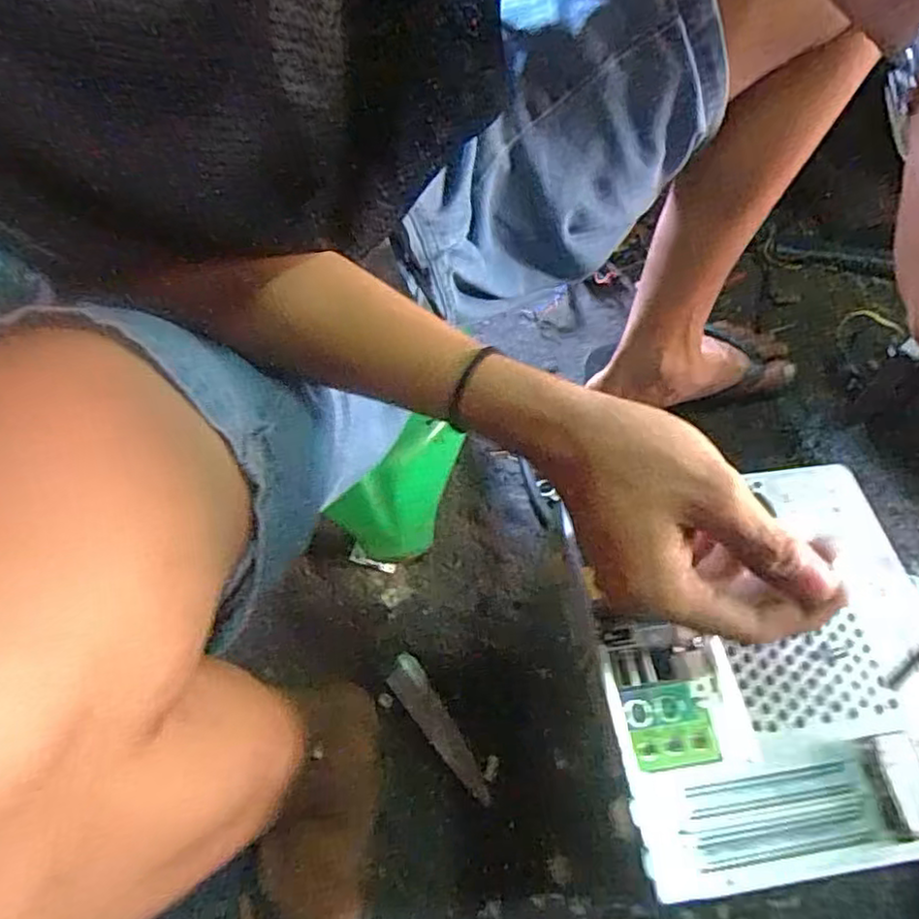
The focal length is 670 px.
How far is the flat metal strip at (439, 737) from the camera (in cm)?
58.1
